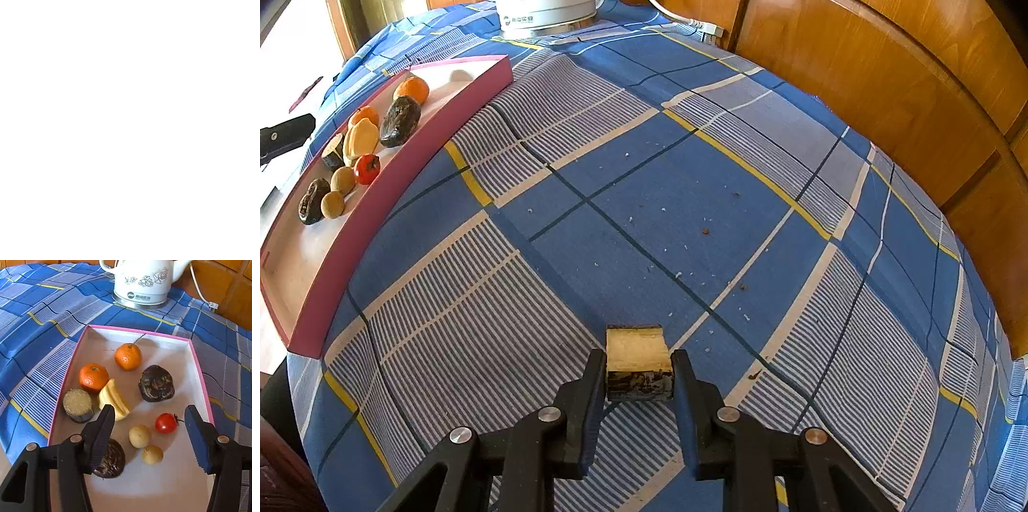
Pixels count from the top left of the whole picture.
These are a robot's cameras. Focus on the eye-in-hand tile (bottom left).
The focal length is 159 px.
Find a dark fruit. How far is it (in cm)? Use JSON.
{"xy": [156, 383], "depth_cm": 20.4}
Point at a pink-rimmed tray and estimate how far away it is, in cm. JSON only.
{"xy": [196, 367], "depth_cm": 24.2}
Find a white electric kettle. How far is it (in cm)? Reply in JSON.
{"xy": [147, 275], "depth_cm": 31.3}
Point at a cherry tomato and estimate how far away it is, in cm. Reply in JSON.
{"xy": [166, 423], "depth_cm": 17.6}
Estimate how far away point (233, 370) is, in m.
0.31
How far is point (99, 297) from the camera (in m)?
0.37
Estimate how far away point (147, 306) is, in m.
0.38
